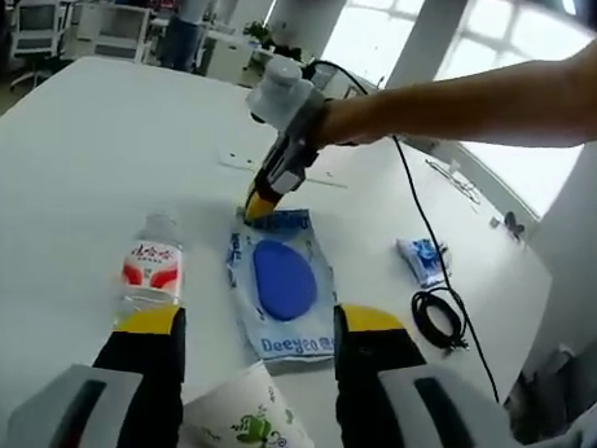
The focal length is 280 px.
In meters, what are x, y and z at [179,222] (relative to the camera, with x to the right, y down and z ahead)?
(-0.143, 0.000, 0.308)

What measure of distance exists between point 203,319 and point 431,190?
3.124 ft

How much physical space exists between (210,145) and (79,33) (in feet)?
11.812

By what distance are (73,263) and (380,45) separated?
4.056 meters

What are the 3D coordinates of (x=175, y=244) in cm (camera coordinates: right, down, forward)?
(-10.6, 2.0, 22.1)

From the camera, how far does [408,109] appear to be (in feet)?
0.823

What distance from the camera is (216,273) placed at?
0.280 metres

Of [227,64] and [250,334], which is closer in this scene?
[250,334]

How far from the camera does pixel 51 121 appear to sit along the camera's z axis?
0.303 meters

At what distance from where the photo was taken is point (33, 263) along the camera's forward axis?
164 mm

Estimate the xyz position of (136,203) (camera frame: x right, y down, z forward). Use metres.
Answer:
(-0.197, -0.020, 0.292)

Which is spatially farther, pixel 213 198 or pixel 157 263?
pixel 213 198

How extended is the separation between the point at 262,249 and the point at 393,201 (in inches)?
17.87

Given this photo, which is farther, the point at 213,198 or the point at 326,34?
the point at 326,34

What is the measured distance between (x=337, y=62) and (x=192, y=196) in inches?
173.03

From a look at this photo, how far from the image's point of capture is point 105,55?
1512 mm

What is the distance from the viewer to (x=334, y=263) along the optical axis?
1.258 ft

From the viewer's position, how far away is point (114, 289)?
0.205 metres

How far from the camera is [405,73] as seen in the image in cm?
270.3

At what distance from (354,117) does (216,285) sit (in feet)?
0.754

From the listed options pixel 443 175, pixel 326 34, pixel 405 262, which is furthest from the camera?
pixel 326 34

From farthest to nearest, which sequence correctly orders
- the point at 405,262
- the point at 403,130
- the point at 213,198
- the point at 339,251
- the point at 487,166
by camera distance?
the point at 487,166
the point at 405,262
the point at 339,251
the point at 213,198
the point at 403,130

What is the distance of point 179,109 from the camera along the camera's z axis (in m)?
0.546
